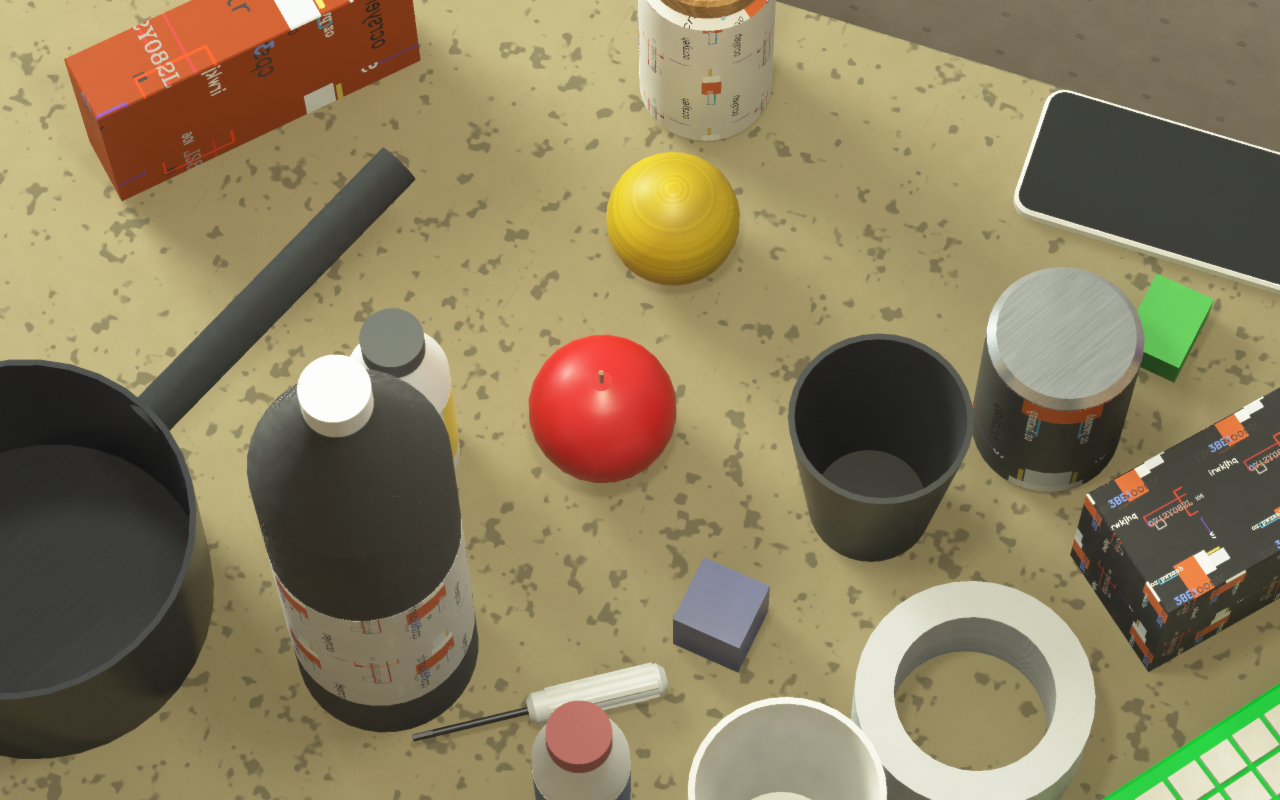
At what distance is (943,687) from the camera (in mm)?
1799

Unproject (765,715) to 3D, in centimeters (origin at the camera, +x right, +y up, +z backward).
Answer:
(5.7, -14.4, -170.5)

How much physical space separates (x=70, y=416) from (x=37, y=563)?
7.4cm

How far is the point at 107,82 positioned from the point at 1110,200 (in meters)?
0.506

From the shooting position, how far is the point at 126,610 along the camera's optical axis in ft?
5.951

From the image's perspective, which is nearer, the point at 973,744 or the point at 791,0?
the point at 973,744

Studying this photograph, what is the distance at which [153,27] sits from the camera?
72.63 inches

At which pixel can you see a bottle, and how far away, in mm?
(581, 756), 1663 mm

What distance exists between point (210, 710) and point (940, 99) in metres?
0.490

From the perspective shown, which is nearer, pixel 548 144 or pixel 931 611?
pixel 931 611

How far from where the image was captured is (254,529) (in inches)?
72.23

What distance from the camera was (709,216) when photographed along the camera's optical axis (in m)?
1.835

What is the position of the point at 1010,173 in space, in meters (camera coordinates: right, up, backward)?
(0.189, 0.116, -1.909)

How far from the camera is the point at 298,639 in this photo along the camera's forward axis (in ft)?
5.645

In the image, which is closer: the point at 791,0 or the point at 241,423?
the point at 241,423

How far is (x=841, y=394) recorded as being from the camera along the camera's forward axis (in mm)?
1790

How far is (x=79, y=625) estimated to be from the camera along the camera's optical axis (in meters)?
1.811

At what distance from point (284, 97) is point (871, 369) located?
1.129 feet

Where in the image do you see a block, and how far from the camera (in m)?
[1171, 325], 1.854 m
